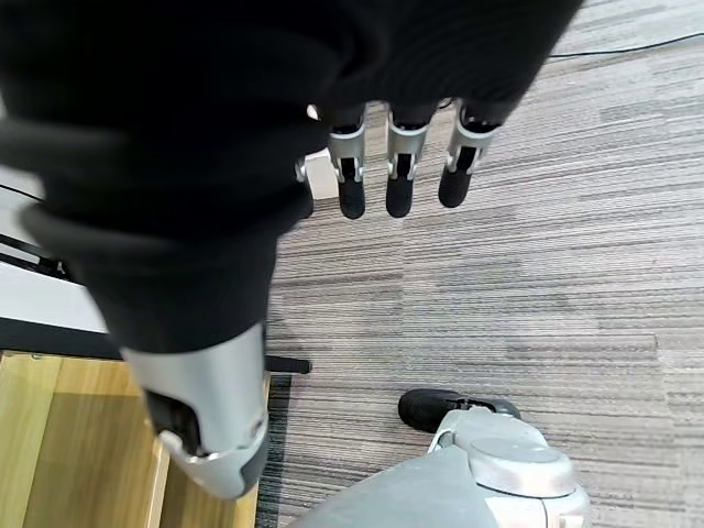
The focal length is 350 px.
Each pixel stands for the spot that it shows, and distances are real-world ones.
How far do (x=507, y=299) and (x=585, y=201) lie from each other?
0.21 metres

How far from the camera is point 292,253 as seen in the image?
0.76 m

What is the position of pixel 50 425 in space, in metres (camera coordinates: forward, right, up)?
(0.450, -0.377, -0.190)

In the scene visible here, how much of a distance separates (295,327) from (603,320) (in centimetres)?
52.3

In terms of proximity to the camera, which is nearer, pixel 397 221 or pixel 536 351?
pixel 536 351

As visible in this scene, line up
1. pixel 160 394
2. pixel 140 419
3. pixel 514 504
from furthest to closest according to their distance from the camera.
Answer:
1. pixel 140 419
2. pixel 514 504
3. pixel 160 394

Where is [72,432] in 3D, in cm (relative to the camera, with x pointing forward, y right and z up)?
(43.3, -33.4, -19.2)

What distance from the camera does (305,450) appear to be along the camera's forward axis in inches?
24.62

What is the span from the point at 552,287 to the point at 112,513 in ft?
2.20

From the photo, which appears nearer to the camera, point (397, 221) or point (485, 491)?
point (485, 491)

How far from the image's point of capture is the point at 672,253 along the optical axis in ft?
1.72

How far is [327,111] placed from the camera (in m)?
0.07

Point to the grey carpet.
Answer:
[528,276]

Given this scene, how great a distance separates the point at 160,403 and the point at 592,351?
0.63 meters

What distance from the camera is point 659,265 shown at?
1.727 feet

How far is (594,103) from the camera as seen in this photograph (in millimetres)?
631

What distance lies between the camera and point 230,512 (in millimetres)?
521

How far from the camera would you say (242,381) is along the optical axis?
6.7 centimetres
